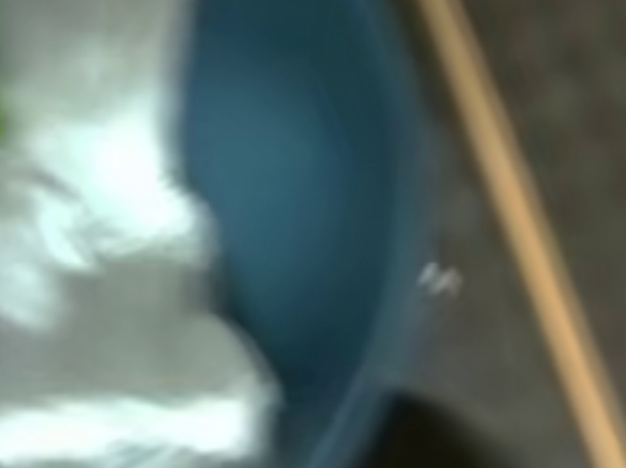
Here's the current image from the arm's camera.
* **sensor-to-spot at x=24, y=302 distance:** 8.7 in.
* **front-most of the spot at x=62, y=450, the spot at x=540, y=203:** The spot at x=62, y=450.
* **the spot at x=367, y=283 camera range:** 9.1 in.
